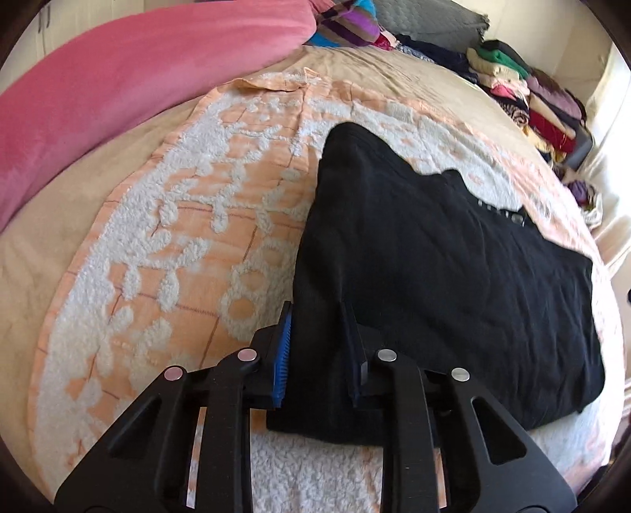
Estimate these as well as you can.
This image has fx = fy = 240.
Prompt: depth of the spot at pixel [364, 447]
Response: 10.3 cm

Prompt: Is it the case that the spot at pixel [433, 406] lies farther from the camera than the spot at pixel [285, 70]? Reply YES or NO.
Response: NO

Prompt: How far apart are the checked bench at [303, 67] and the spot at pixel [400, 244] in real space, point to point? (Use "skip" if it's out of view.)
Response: skip

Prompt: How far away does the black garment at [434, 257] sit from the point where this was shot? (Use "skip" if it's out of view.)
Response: 14.2 cm

